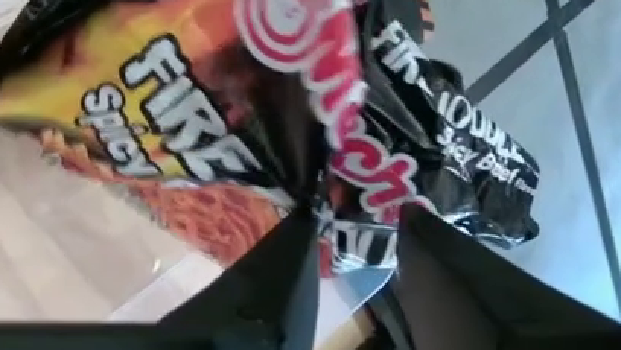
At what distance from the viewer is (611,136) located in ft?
6.50

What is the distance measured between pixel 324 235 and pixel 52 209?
0.12m

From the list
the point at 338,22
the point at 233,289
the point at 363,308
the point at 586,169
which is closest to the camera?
the point at 233,289

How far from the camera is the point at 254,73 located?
9.6 cm

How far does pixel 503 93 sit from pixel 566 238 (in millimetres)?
771

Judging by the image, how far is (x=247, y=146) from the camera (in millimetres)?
103

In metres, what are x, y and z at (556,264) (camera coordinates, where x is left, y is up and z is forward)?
(-0.990, -0.356, 1.970)

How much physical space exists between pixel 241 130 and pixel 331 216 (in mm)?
28

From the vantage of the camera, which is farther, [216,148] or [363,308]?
[363,308]

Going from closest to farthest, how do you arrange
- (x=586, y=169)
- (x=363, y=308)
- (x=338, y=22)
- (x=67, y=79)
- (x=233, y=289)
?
(x=233, y=289) → (x=338, y=22) → (x=67, y=79) → (x=363, y=308) → (x=586, y=169)

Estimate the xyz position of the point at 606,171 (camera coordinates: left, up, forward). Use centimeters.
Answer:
(-124.5, 1.7, 202.6)

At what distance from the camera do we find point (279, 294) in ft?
0.21

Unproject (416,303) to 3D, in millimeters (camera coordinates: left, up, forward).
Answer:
(-19, -23, 90)

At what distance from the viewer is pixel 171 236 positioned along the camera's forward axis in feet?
0.69

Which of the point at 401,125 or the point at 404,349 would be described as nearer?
the point at 401,125

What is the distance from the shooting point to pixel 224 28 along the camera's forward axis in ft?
0.31

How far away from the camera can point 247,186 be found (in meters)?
0.11

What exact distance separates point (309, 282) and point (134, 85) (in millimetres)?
58

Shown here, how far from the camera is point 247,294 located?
0.214 ft

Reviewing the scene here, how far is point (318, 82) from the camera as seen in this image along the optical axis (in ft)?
0.30

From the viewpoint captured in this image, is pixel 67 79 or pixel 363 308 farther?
pixel 363 308

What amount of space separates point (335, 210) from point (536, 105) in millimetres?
1771

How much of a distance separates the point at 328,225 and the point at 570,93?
1.94m
